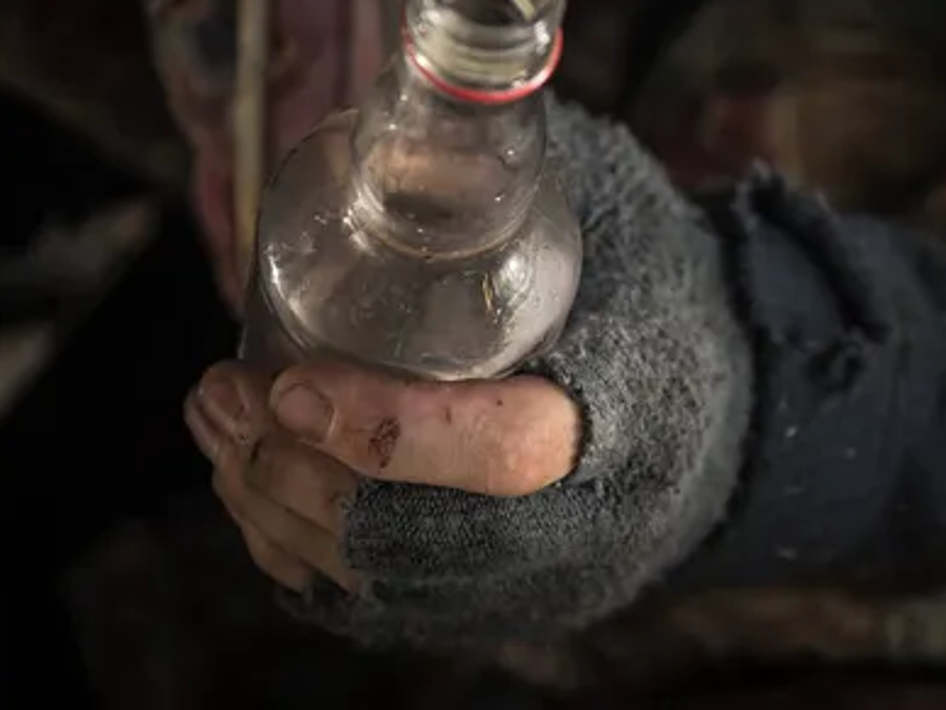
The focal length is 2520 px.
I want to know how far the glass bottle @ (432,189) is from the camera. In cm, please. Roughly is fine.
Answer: 52
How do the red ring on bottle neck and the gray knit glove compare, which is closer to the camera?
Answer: red ring on bottle neck
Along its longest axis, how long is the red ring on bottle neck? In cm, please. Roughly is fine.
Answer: 3
